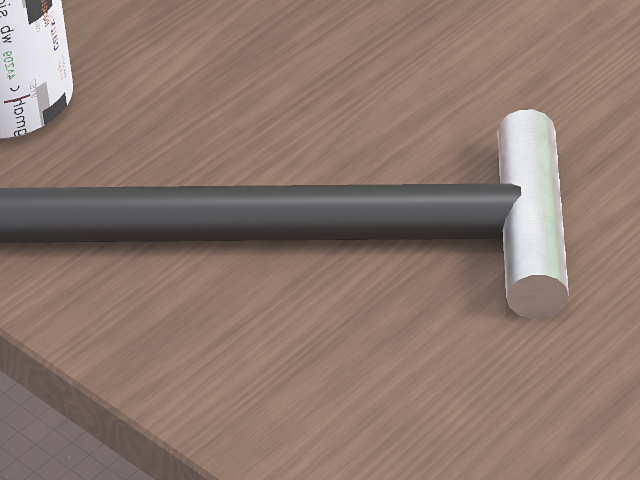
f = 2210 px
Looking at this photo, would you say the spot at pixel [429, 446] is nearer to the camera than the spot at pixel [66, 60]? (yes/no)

Yes

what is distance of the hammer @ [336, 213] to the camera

Approximately 38.8 inches.

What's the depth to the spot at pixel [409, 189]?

Its depth is about 38.9 inches.

